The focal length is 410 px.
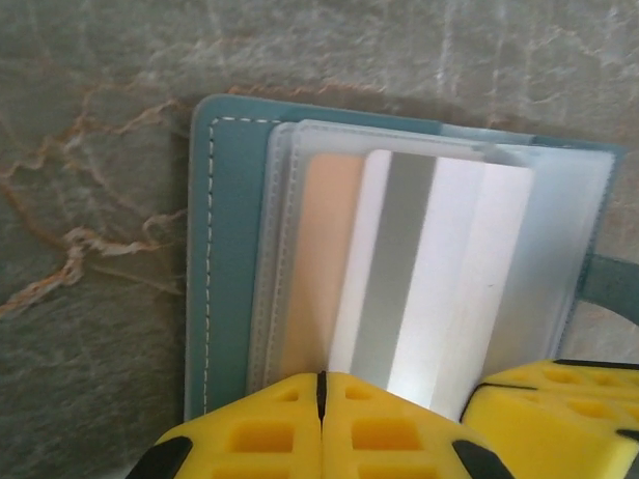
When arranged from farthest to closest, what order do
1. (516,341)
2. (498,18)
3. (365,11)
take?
1. (516,341)
2. (498,18)
3. (365,11)

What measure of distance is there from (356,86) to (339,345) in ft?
0.190

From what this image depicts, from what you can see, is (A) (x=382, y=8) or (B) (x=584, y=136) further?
(B) (x=584, y=136)

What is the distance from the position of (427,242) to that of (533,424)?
0.057m

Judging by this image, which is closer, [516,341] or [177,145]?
[177,145]

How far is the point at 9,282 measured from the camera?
2.47 inches

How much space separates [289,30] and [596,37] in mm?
114

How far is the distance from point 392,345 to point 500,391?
41 mm

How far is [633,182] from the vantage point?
0.591 feet

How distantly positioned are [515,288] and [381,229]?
6.8 cm

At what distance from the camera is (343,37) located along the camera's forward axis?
0.083 meters

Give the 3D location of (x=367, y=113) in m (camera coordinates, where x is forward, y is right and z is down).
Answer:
(0.089, 0.010, -0.027)

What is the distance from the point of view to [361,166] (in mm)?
83

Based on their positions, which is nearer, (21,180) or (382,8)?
(21,180)

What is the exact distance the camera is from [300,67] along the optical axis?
7.9 cm

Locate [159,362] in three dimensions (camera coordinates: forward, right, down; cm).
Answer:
(8.0, -3.2, 2.4)

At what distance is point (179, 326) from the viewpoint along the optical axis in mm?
81

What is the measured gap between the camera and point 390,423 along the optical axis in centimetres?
7.0

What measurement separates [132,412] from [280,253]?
0.142 ft

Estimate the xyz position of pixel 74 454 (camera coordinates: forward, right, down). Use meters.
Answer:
(0.076, -0.047, 0.041)

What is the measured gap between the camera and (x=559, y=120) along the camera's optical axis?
0.134m

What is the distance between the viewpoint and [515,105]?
0.119m

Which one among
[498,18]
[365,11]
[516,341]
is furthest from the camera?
[516,341]
